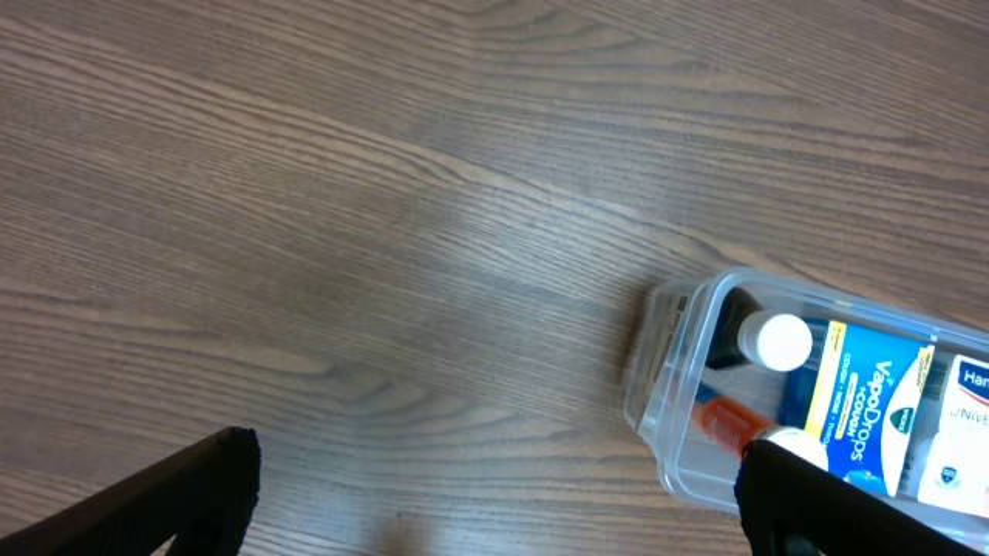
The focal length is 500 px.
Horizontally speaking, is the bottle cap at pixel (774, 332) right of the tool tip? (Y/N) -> Y
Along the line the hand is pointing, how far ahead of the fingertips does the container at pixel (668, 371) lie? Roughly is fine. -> 16 centimetres
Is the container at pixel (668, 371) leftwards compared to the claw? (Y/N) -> N
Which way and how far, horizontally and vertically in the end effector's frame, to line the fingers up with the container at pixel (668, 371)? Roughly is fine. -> 10 centimetres right; 10 centimetres down
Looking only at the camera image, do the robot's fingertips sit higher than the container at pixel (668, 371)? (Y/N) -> N
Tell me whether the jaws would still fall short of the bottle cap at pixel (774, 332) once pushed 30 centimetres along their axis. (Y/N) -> N
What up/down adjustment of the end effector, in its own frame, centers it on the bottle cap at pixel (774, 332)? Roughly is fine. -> 6 centimetres down
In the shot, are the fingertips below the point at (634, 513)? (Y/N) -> N
